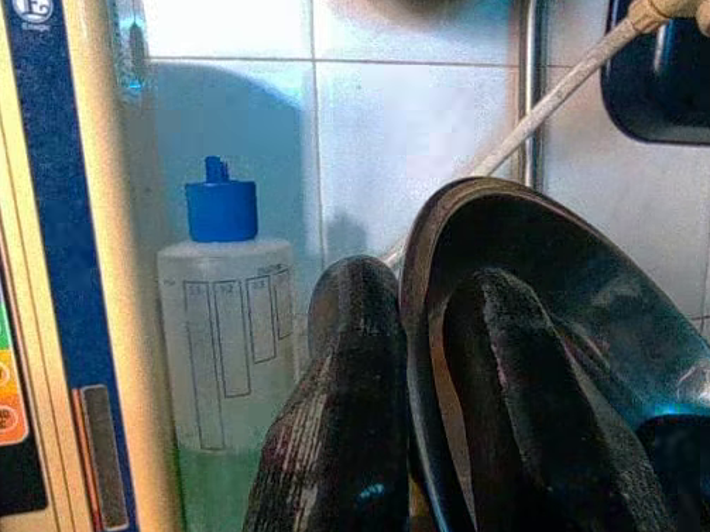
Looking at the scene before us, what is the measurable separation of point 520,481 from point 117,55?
0.23 metres

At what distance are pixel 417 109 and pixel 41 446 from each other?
335 mm

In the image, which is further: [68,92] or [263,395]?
[263,395]

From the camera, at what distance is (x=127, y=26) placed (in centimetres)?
25.2

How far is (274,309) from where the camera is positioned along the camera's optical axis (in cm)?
25.9

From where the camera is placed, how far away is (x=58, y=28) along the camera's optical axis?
0.695 ft

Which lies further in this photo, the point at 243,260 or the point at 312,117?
the point at 312,117

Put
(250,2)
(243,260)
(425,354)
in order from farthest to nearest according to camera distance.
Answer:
(250,2) > (243,260) > (425,354)

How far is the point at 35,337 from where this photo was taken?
23.5cm

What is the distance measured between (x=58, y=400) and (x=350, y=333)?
210 mm

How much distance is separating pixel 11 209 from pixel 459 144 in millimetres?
330

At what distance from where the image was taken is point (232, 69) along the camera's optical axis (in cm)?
41.2

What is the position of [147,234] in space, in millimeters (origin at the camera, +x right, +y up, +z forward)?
(-88, 13, 249)

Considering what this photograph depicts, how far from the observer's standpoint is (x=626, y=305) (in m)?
0.20

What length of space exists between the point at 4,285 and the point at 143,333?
0.05m

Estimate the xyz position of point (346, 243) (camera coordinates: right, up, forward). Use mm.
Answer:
(-6, 18, 456)

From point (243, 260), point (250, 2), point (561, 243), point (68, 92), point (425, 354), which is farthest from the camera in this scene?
point (250, 2)

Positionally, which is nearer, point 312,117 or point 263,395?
point 263,395

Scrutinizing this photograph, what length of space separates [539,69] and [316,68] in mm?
179

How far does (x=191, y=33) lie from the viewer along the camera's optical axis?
401 mm

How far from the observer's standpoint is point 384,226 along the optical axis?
1.511 feet

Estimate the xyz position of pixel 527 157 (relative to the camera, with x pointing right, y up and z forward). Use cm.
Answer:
(14.0, 8.8, 45.8)

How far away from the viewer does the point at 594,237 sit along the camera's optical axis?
7.57 inches
